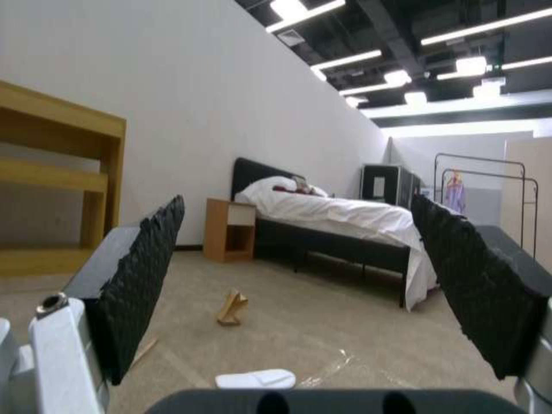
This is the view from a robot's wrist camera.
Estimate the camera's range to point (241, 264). 260 cm
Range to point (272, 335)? 128 cm
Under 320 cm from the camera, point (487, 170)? no
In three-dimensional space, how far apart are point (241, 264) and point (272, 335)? 136 cm
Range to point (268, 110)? 367 cm
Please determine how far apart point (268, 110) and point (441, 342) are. 283 cm
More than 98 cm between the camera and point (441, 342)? yes
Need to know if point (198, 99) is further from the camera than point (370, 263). yes
